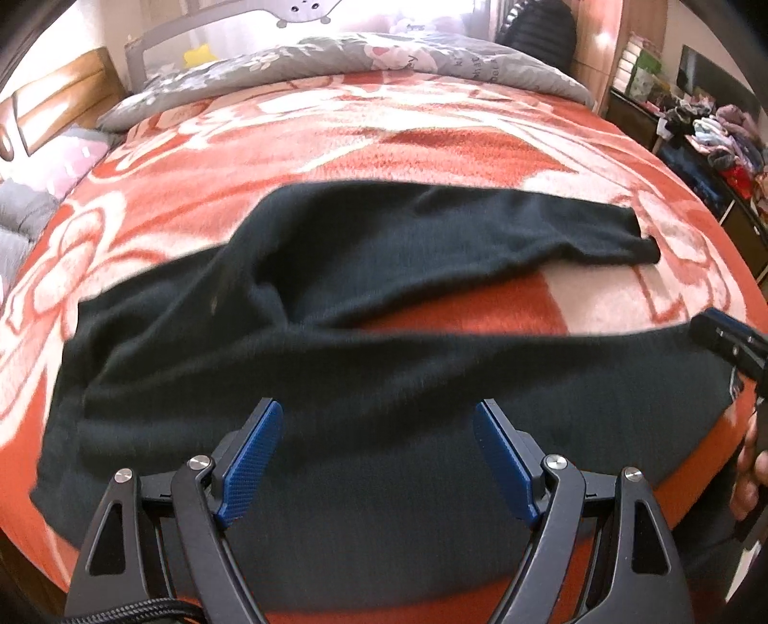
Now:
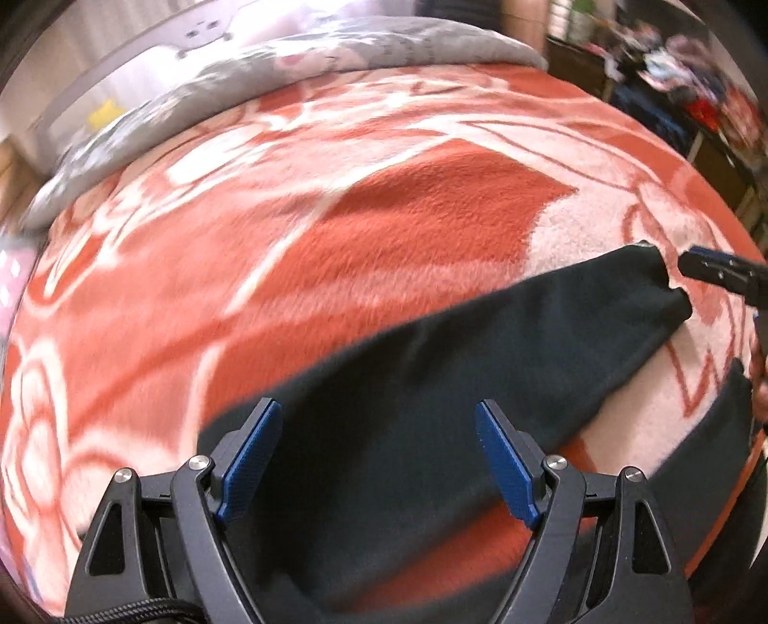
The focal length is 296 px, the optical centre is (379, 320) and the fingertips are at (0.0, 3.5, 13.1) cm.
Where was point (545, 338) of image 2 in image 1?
[519, 215]
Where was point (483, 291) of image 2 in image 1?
[481, 188]
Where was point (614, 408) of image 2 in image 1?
[577, 275]
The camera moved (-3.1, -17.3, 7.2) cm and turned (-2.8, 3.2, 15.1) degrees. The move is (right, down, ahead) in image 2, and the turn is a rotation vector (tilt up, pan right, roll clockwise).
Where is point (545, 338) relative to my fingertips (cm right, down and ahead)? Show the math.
Same point in image 1: (519, 215)
Lens distortion: too large to triangulate
Depth by eye ≈ 20.4 cm
Right of the camera ≈ 12.9 cm
Down from the camera ≈ 1.4 cm
From the fingertips = (right, down, depth) - fingertips = (12.9, 1.4, 20.4) - (0.0, 3.5, 13.1) = (12.9, -2.1, 7.3) cm
If I closed now, would that point be between the fingertips? no
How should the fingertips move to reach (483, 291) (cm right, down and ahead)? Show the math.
Same point in image 1: (481, 188)
Lens distortion: too large to triangulate
Depth by eye ≈ 24.6 cm
Right of the camera ≈ 9.1 cm
Down from the camera ≈ -2.6 cm
From the fingertips = (right, down, depth) - fingertips = (9.1, -2.6, 24.6) - (0.0, 3.5, 13.1) = (9.1, -6.1, 11.5) cm
If I closed now, would that point be between the fingertips? no
